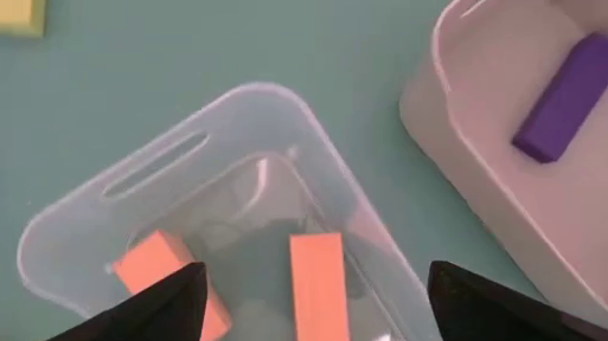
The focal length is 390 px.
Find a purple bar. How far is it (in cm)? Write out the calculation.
Position in the image: (597, 57)
Opposite edges: (549, 84), (590, 111)
Apparent size = √((590 − 549)² + (111 − 84)²) = 49 px
Actual size ≈ 2.7 cm
Depth = focal length × actual size / apparent size = 390 × 2.7 / 49 = 21.5 cm
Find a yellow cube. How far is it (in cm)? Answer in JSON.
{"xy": [12, 13], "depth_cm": 23.3}
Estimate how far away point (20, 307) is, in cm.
24.1
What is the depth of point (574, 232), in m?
0.235
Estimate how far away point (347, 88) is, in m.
0.244
